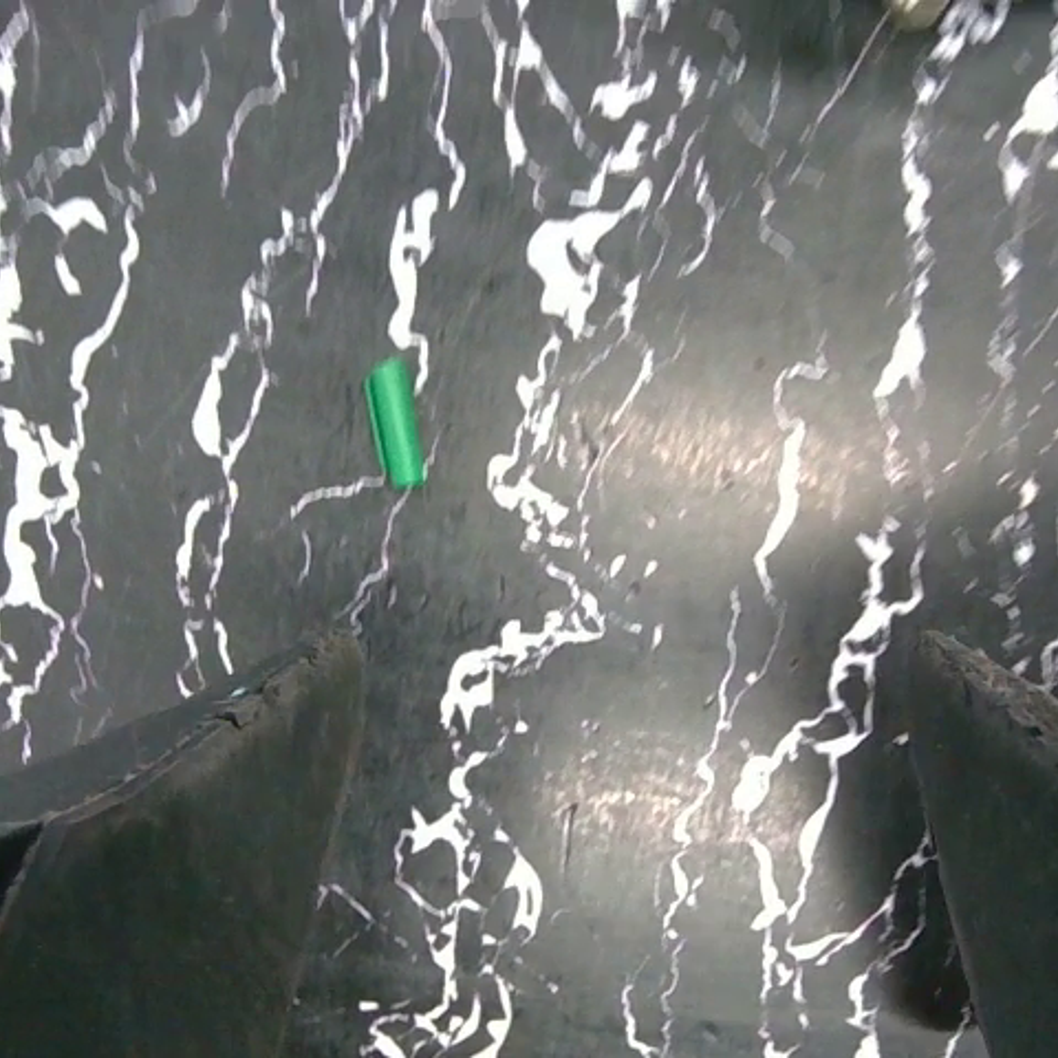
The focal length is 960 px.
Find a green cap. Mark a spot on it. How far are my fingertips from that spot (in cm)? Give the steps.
Where the fingertips would meet: at (629, 652), depth ≈ 14.9 cm
Green cap: at (393, 422), depth ≈ 31.7 cm
Ahead = object depth − fingertip depth = 31.7 − 14.9 = 16.8 cm
Right of the fingertips ≈ -8.1 cm
Down from the fingertips ≈ -5.7 cm
Straight-line distance = √(ahead² + right² + down²) = √(16.8² + (-8.1)² + (-5.7)²) = 19.5 cm
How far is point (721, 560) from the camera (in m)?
0.337
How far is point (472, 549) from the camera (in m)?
0.327
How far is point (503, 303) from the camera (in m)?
0.327
